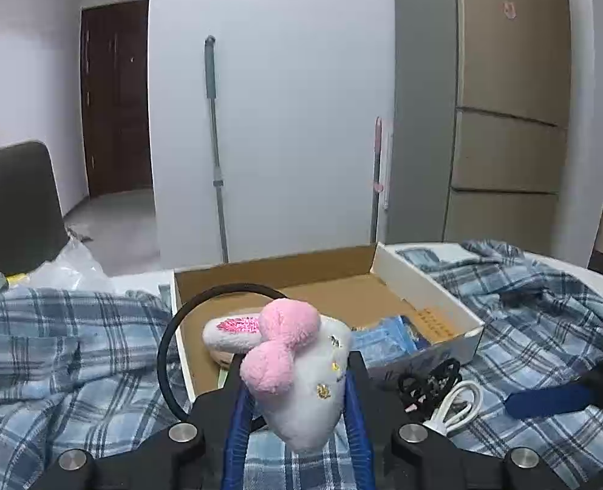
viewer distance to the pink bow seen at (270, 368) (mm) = 104
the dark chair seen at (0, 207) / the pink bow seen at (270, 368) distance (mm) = 999
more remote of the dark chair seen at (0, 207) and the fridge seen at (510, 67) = fridge
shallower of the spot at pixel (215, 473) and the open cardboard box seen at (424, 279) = spot at pixel (215, 473)
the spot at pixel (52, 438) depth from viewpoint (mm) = 197
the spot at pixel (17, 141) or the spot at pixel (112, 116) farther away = spot at pixel (112, 116)
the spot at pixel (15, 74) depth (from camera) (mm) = 1920
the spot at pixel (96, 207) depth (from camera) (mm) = 3400
